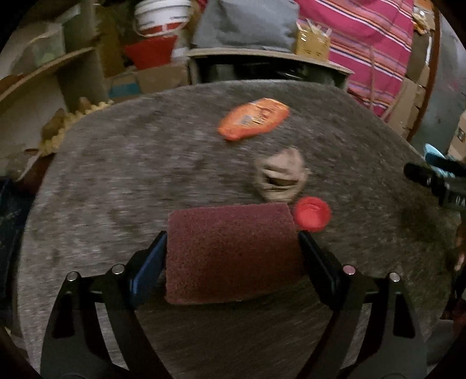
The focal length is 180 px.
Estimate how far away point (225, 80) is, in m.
0.769
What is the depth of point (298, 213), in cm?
14.0
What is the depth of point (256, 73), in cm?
79.9
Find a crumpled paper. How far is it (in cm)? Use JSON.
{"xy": [281, 174], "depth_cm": 14.3}
